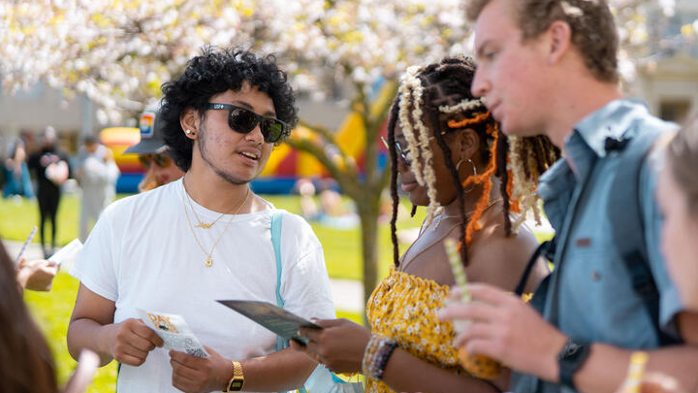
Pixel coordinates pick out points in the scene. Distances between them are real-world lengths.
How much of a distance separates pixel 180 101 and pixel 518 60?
173 centimetres

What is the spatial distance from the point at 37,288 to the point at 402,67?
4483 millimetres

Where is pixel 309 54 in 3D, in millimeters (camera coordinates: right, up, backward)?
(-355, 1282, -6885)

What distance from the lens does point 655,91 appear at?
31520 mm

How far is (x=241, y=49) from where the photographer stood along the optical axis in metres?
3.10

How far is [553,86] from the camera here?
1.71 m

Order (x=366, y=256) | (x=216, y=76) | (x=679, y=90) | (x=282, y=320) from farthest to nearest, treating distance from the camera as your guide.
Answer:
1. (x=679, y=90)
2. (x=366, y=256)
3. (x=216, y=76)
4. (x=282, y=320)

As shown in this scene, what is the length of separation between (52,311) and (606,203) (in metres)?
7.53

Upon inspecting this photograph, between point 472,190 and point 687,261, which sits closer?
point 687,261

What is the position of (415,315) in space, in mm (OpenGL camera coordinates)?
(199, -358, -2277)

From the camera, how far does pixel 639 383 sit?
1.30 m

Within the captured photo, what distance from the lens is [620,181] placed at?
1551 millimetres

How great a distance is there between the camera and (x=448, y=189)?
8.06 ft

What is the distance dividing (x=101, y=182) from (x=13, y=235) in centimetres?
245

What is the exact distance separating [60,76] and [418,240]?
14.7 feet

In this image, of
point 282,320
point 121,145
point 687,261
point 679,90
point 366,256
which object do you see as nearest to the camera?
point 687,261

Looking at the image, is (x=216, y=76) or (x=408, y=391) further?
(x=216, y=76)

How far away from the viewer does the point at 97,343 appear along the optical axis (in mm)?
2620

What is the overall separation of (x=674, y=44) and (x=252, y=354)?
6982 millimetres

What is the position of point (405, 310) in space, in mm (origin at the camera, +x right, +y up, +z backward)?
(172, -345, -2306)

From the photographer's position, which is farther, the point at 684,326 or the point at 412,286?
the point at 412,286

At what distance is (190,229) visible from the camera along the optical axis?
2.79 metres

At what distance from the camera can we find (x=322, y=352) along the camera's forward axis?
2148 millimetres
